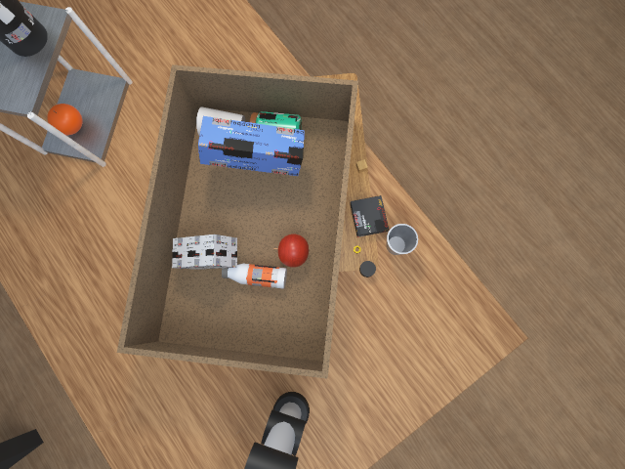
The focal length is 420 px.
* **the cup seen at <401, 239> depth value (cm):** 98.6
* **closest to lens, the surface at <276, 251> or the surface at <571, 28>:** surface at <276, 251>
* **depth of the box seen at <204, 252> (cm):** 88.1
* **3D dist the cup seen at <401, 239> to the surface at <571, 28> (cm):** 175.3
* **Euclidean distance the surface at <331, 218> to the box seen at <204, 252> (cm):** 30.6
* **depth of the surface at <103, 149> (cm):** 104.1
